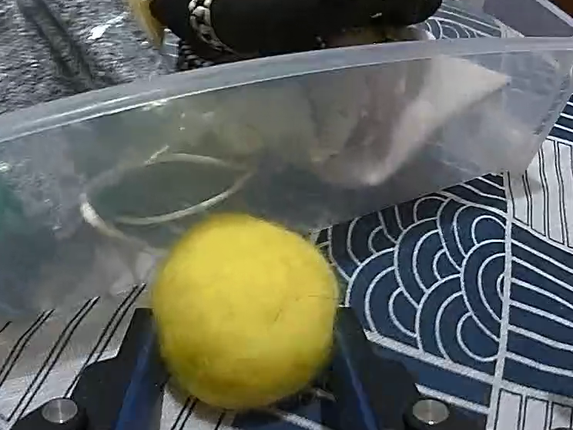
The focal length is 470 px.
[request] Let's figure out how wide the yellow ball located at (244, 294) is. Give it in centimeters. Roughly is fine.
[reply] roughly 4 centimeters
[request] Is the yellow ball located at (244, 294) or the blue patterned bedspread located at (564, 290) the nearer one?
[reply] the yellow ball
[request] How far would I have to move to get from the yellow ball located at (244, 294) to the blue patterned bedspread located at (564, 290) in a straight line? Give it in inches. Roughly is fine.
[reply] roughly 5 inches
